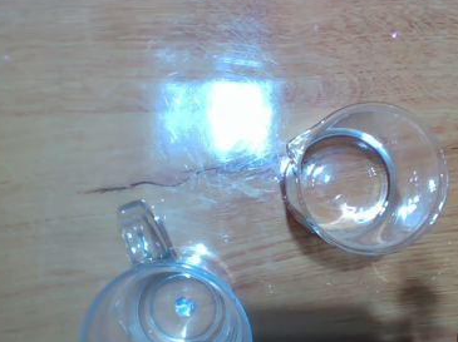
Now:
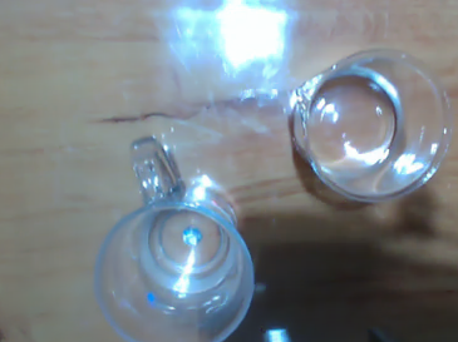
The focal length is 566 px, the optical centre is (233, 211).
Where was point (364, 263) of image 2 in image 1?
[368, 329]
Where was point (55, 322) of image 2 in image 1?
out of view
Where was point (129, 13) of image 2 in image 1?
[117, 84]
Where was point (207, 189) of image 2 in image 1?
[200, 257]
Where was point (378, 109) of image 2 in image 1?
[370, 170]
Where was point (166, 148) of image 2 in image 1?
[156, 218]
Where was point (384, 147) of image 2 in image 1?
[381, 202]
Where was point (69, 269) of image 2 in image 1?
out of view
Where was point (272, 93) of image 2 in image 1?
[262, 157]
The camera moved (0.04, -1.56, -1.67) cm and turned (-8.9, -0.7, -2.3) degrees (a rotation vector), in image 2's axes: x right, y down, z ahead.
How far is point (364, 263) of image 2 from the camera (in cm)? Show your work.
In image 1: (368, 329)
Lens distortion: small
Without the rotation = (368, 329) rotated by (8.9, 0.7, 2.3) degrees = (369, 245)
Disparity in y = 245 - 263 = -18 px
Pixels from centre = 245 - 211 = 34 px
Depth = (focal length * move down - pixels from centre * move ahead) / disparity = (566 * (-1.56) - 34 * (-1.67)) / (-18) = (-882.96 - (-56.78)) / (-18) = -826.18 / (-18) = 45.9 cm
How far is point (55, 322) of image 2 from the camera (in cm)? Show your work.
In image 1: out of view, so can't triangulate
Estimated depth: about 46.5 cm
